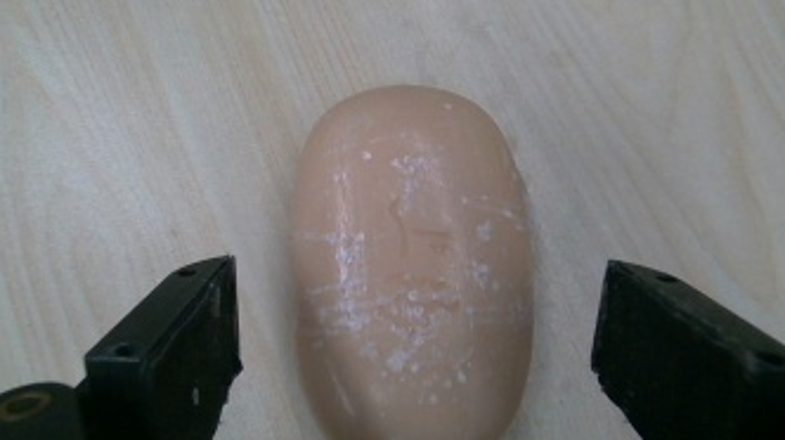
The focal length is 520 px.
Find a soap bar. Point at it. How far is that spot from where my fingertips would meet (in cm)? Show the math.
Where the fingertips would meet: at (406, 278), depth ≈ 11.2 cm
Soap bar: at (412, 254), depth ≈ 11.6 cm
Ahead = object depth − fingertip depth = 11.6 − 11.2 = 0.4 cm
Right of the fingertips ≈ 0.2 cm
Down from the fingertips ≈ -0.5 cm
Distance = √(ahead² + right² + down²) = √(0.4² + 0.2² + (-0.5)²) = 0.7 cm
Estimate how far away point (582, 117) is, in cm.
14.6
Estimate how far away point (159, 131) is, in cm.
14.4
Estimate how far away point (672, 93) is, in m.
0.148
